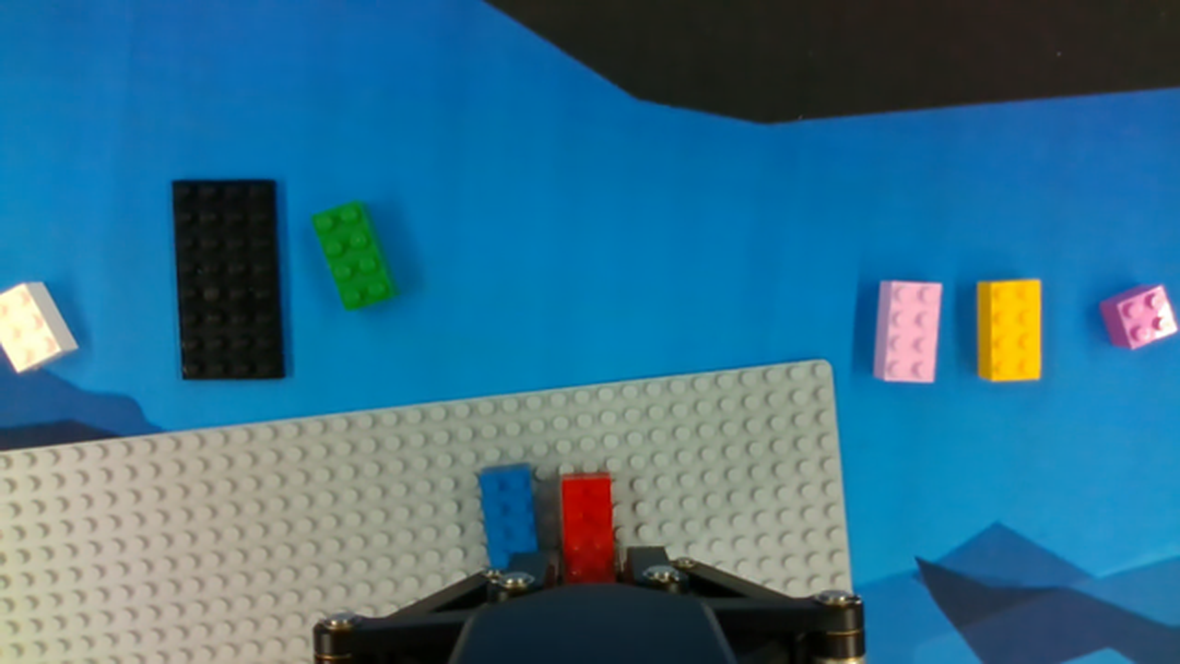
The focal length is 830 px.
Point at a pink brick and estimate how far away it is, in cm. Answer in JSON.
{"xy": [908, 307], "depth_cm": 26.9}
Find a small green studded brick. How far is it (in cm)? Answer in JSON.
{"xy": [365, 286], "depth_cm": 26.6}
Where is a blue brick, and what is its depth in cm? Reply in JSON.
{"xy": [506, 480], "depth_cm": 26.8}
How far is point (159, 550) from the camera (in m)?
0.279
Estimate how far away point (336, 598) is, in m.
0.280
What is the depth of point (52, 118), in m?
0.267
